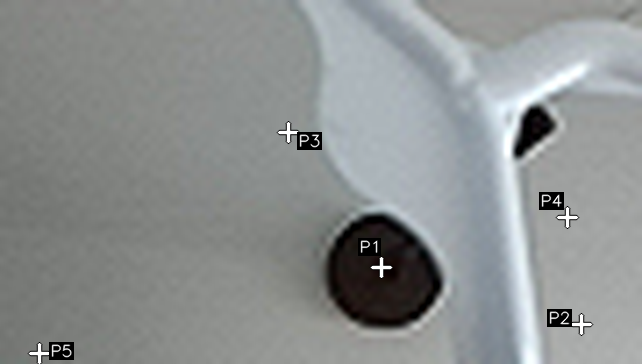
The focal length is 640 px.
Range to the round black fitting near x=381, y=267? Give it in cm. About 23.5cm
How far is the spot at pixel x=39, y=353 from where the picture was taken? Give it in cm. About 21.4cm
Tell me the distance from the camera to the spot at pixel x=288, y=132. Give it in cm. About 25.4cm
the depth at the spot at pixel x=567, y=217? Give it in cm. About 25.9cm
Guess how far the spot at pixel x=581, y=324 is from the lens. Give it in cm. About 24.5cm
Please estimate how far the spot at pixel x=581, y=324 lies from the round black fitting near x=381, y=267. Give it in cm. About 8.2cm
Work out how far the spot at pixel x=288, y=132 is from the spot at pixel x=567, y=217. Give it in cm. About 11.6cm
